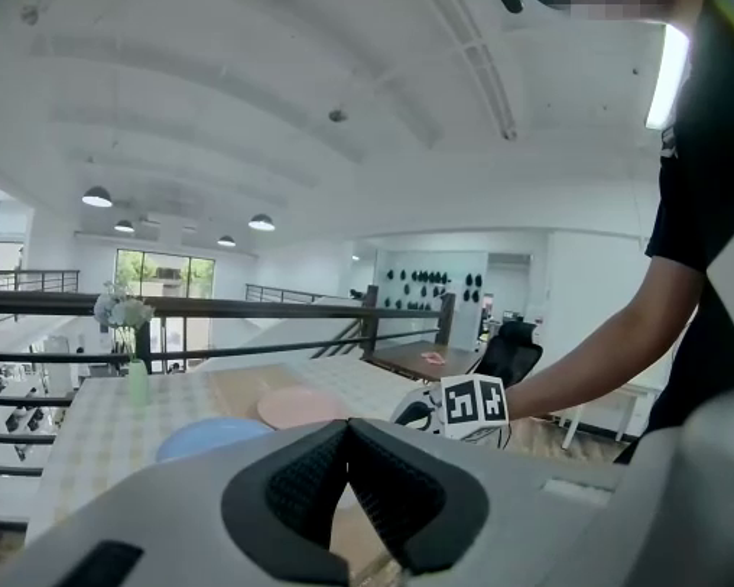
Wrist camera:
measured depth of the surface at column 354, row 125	2.74 m
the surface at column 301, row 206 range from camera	4.58 m
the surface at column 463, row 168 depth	2.85 m
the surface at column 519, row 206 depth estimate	2.45 m
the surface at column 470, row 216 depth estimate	2.85 m
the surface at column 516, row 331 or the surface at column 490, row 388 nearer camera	the surface at column 490, row 388
